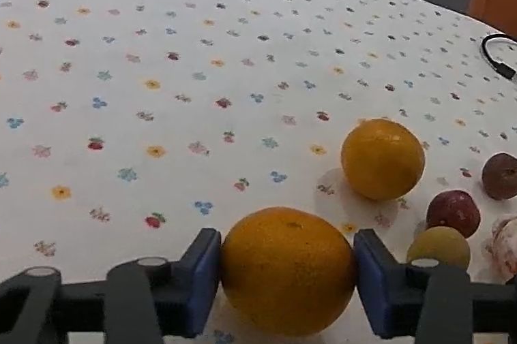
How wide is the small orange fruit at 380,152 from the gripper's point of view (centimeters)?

3.8 cm

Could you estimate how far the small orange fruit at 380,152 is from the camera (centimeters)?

21.9 cm

